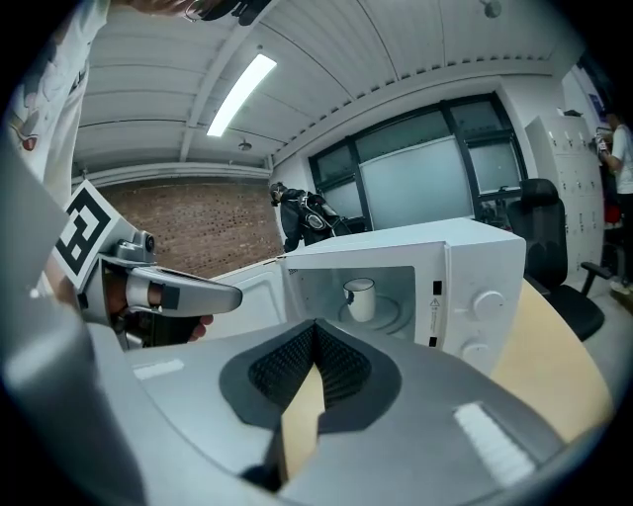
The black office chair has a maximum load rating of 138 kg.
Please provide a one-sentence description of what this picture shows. A gripper is positioned in front of an open white microwave containing a mug, in a room with a window, a black office chair and people in the background.
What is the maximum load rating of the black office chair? 138 kg
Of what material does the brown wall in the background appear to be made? It appears to be made of brick.
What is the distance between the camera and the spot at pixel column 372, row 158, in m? about 2.20 meters
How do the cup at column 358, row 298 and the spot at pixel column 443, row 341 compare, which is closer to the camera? the spot at pixel column 443, row 341
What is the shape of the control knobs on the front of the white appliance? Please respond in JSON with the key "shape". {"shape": "round"}
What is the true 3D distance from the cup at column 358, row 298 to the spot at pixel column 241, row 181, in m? about 3.40 meters
